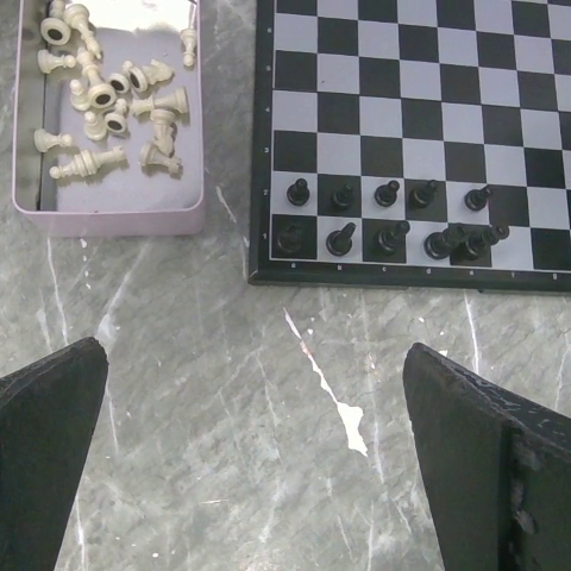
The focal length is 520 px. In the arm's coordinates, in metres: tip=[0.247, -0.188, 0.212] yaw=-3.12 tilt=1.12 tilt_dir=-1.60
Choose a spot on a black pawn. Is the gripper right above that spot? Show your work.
Black pawn: pixel (339, 238)
Spot straight below the gripper: (231, 381)
Gap right in the picture ≈ 0.068 m
Gap up in the picture ≈ 0.094 m
Picture right, in the arm's axes = (cos(yaw), sin(yaw)) = (cos(-3.12), sin(-3.12)) = (-1.000, -0.022)
Picture up, in the arm's axes = (-sin(yaw), cos(yaw)) = (0.022, -1.000)
Move = gap right × picture right + gap up × picture up = 0.068 × (-1.000, -0.022) + 0.094 × (0.022, -1.000) = (-0.066, -0.095) m
New position = tip + move = (0.247, -0.188) + (-0.066, -0.095) = (0.181, -0.283) m
Distance to move = √((-0.066)² + (-0.095)²) = 0.116 m
Lined up (within 0.02 m)? 0.116 ≥ 0.02, so no
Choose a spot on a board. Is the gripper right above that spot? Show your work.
Board: pixel (416, 92)
Spot straight below the gripper: (231, 381)
Gap right in the picture ≈ 0.132 m
Gap up in the picture ≈ 0.214 m
Picture right, in the arm's axes = (cos(yaw), sin(yaw)) = (cos(-3.12), sin(-3.12)) = (-1.000, -0.022)
Picture up, in the arm's axes = (-sin(yaw), cos(yaw)) = (0.022, -1.000)
Move = gap right × picture right + gap up × picture up = 0.132 × (-1.000, -0.022) + 0.214 × (0.022, -1.000) = (-0.127, -0.217) m
New position = tip + move = (0.247, -0.188) + (-0.127, -0.217) = (0.120, -0.405) m
Distance to move = √((-0.127)² + (-0.217)²) = 0.251 m
Lined up (within 0.02 m)? 0.251 ≥ 0.02, so no
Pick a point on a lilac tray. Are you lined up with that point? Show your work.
Lilac tray: pixel (154, 213)
Spot straight below the gripper: (231, 381)
Gap right in the picture ≈ -0.052 m
Gap up in the picture ≈ 0.098 m
Picture right, in the arm's axes = (cos(yaw), sin(yaw)) = (cos(-3.12), sin(-3.12)) = (-1.000, -0.022)
Picture up, in the arm's axes = (-sin(yaw), cos(yaw)) = (0.022, -1.000)
Move = gap right × picture right + gap up × picture up = -0.052 × (-1.000, -0.022) + 0.098 × (0.022, -1.000) = (0.054, -0.097) m
New position = tip + move = (0.247, -0.188) + (0.054, -0.097) = (0.301, -0.285) m
Distance to move = √(0.054² + (-0.097)²) = 0.111 m
Lined up (within 0.02 m)? 0.111 ≥ 0.02, so no
